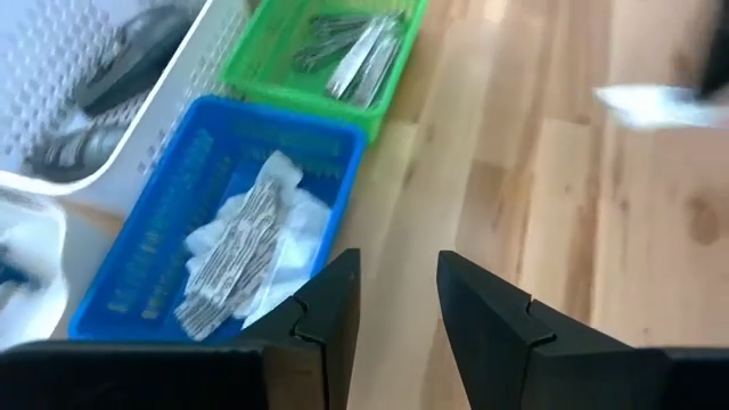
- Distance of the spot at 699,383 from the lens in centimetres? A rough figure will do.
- approx. 4 cm
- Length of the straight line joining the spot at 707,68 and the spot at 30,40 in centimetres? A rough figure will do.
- approx. 42 cm
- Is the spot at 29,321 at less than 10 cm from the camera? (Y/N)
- N
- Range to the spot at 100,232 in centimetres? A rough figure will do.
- approx. 19 cm
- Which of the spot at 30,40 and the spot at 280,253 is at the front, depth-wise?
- the spot at 280,253
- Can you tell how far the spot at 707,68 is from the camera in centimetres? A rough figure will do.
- approx. 19 cm
